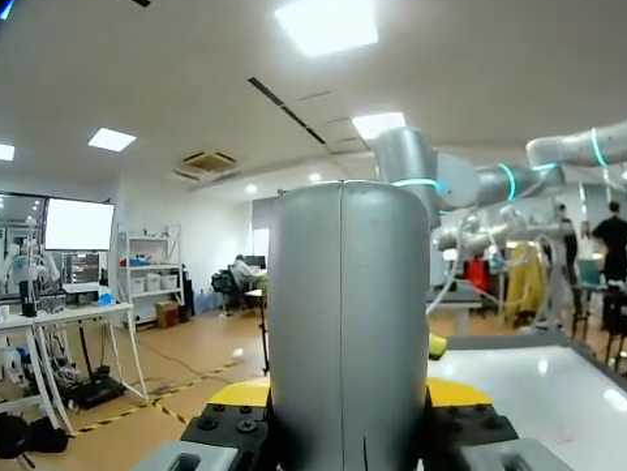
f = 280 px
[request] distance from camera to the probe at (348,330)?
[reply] 0.07 metres
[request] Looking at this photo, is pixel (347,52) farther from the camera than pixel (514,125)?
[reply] no
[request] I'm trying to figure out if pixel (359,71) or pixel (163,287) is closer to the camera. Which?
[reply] pixel (359,71)
